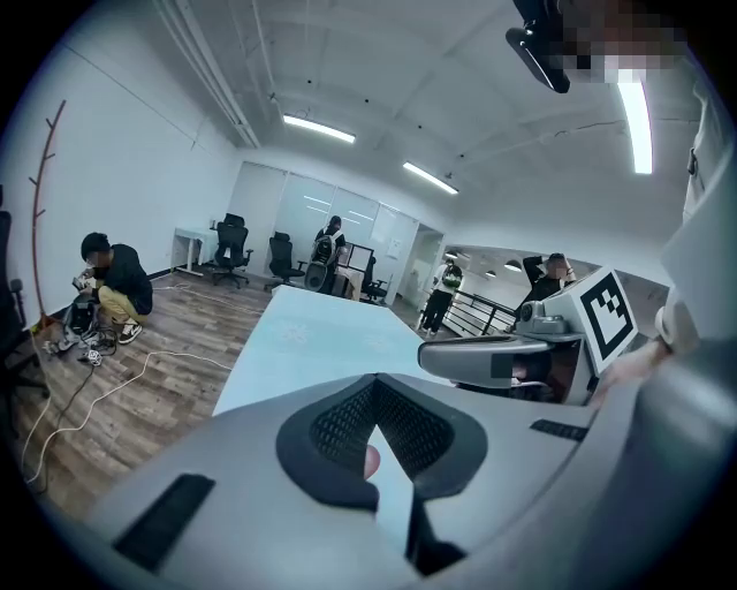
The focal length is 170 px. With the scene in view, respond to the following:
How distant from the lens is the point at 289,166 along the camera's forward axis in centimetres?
287.5

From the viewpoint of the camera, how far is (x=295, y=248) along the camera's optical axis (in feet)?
11.041

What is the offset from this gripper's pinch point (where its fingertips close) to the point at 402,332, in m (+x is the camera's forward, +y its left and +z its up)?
(0.806, -0.168, -0.166)

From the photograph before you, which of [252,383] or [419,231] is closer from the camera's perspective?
[252,383]

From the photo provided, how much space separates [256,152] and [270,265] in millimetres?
2430

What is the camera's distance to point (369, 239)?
3.893m

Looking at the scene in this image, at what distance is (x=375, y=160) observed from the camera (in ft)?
10.967

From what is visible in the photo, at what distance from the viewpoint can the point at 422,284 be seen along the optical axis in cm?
494.5

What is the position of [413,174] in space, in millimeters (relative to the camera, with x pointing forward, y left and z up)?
(3683, -1069, 2852)

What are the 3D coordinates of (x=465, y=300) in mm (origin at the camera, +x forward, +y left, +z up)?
(4081, -2433, -210)

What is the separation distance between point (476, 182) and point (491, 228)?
3.803ft

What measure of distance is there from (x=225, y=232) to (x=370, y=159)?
3218 millimetres

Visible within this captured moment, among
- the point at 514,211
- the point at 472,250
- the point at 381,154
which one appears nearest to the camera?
the point at 514,211

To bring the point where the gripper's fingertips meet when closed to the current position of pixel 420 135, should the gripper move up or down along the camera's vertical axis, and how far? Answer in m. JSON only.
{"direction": "up", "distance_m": 2.977}

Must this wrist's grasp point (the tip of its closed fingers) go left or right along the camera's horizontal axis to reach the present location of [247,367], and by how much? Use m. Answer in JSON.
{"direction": "left", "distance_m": 0.310}

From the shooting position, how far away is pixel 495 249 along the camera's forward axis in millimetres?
3248

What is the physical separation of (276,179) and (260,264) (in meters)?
1.768

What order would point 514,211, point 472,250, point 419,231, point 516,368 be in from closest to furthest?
1. point 516,368
2. point 514,211
3. point 472,250
4. point 419,231

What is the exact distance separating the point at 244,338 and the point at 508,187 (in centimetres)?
510.2

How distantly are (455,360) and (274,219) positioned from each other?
3.871 metres

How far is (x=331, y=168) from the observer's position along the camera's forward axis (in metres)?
3.150

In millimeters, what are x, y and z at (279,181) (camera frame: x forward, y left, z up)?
(2905, 1813, 2214)

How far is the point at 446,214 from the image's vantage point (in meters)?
4.277

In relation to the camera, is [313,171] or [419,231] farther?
[419,231]

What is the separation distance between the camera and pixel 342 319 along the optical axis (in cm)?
83.4

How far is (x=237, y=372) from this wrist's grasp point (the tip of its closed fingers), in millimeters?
407
